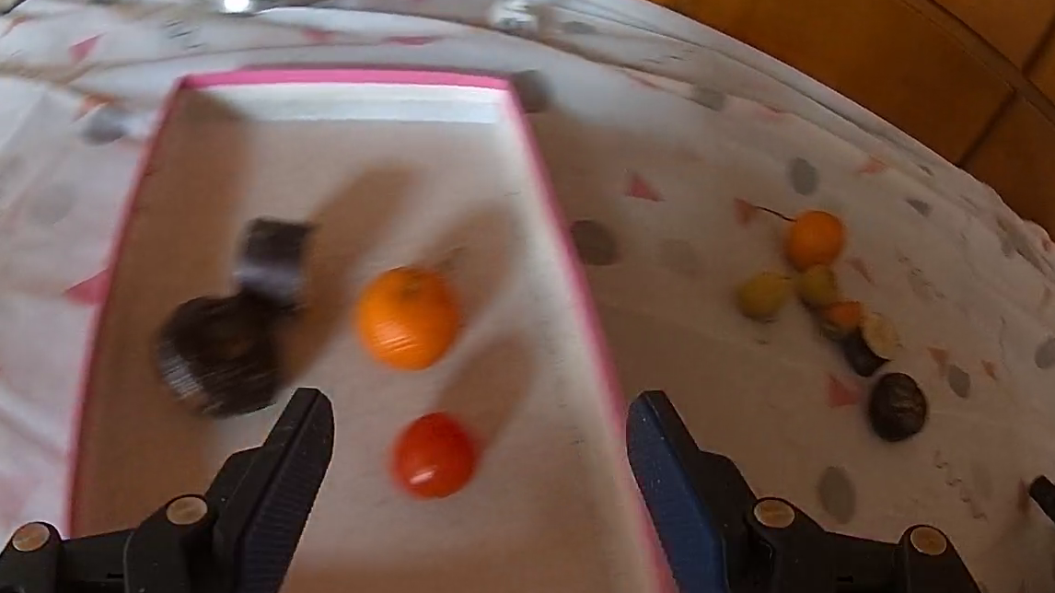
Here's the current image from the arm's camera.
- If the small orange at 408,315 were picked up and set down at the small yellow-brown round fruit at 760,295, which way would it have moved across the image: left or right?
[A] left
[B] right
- [B] right
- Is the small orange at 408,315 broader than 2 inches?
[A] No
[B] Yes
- [A] No
